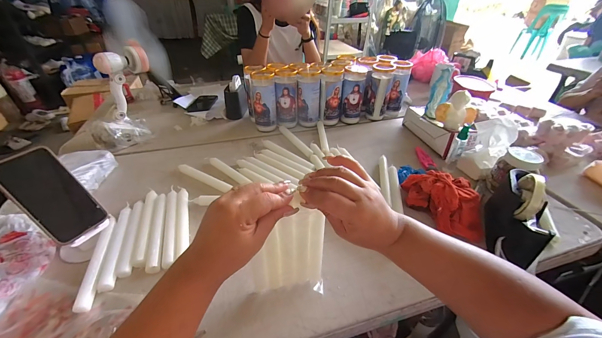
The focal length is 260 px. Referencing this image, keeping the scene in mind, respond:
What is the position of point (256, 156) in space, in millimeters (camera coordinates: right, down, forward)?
(-127, -35, 725)

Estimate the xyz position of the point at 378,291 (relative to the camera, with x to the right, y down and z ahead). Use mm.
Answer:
(131, 207, 433)

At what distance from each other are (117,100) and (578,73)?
2.725 meters

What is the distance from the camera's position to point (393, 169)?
0.673m

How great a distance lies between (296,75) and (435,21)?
1.538m

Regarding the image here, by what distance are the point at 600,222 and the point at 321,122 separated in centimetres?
73.6

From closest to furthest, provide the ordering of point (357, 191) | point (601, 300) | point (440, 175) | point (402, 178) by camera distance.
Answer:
point (357, 191)
point (440, 175)
point (402, 178)
point (601, 300)

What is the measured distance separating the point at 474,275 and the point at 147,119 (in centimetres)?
104.3

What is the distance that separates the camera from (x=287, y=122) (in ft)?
2.939

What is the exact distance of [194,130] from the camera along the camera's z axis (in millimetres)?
891

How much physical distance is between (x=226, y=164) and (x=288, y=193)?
1.436ft

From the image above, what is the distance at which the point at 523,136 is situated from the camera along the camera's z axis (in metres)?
0.795

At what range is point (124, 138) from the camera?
0.782 metres

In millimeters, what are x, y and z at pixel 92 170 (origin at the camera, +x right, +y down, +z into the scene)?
(-512, 5, 628)

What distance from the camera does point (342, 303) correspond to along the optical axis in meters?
0.414

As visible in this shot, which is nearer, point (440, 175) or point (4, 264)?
point (4, 264)

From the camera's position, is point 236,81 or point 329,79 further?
point 236,81

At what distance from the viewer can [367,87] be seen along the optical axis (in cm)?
92.9

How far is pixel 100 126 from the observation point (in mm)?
742

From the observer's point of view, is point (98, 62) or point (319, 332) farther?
point (98, 62)

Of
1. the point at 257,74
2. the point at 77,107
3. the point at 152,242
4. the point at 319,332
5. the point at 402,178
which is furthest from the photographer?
the point at 77,107

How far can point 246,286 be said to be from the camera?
1.396 feet

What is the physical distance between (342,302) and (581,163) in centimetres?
85.1
